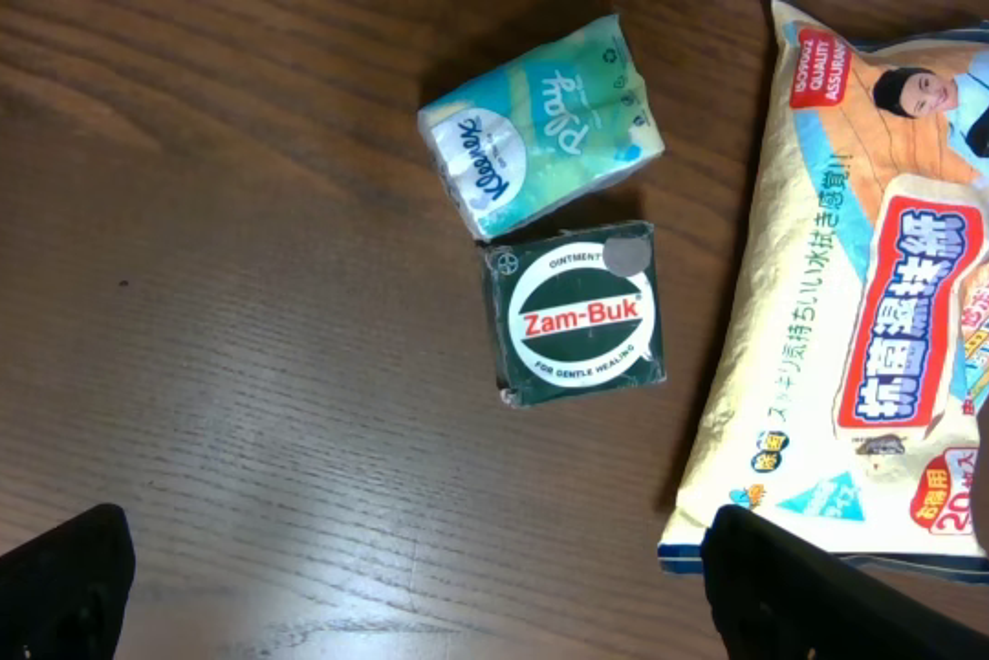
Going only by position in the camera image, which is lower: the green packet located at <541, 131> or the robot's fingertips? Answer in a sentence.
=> In the camera image, the robot's fingertips appear lower than the green packet located at <541, 131>.
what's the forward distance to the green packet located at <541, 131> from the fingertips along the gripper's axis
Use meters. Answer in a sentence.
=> Looking down the gripper's axis, the fingertips are behind the green packet located at <541, 131> by 0.142 m.
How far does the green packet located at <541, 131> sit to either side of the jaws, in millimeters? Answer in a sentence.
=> The lateral move that lines the hand up with the green packet located at <541, 131> is 44 mm right.
